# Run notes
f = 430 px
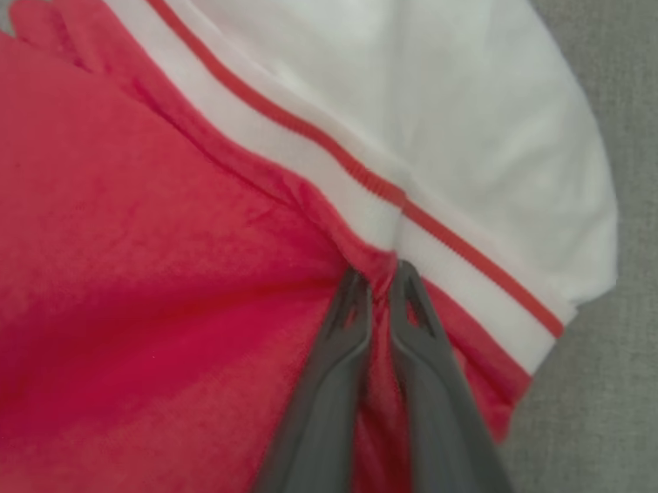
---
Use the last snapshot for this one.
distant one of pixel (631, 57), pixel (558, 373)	pixel (631, 57)
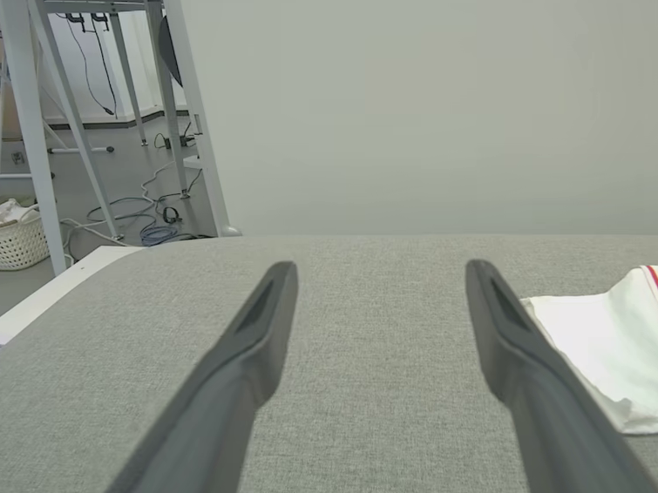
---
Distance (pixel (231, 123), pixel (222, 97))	44 mm
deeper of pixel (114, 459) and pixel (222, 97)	pixel (222, 97)
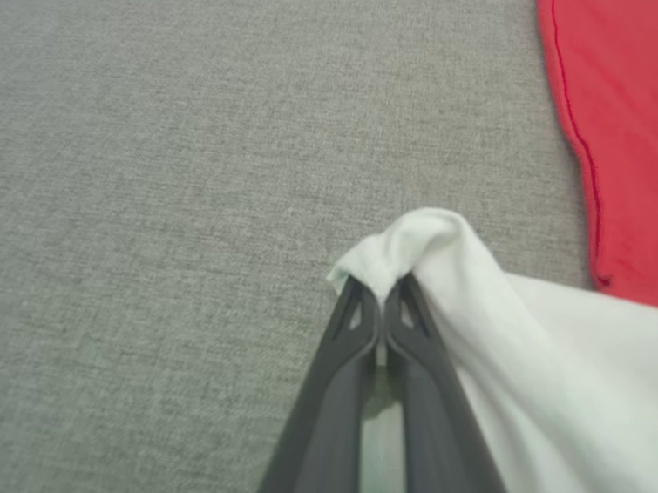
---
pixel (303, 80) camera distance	163 mm
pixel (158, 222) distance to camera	126 mm
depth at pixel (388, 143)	140 mm
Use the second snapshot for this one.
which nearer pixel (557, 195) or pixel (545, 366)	pixel (545, 366)
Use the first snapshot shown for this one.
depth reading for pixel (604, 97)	124 mm
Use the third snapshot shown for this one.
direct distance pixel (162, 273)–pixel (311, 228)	42 mm
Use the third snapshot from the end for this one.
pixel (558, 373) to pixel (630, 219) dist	51 mm
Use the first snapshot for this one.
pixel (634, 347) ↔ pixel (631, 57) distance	92 mm
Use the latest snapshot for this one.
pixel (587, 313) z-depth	100 mm
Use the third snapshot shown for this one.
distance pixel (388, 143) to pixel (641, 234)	81 mm
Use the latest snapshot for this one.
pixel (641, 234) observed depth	114 mm
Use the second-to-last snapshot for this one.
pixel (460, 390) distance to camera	268 mm
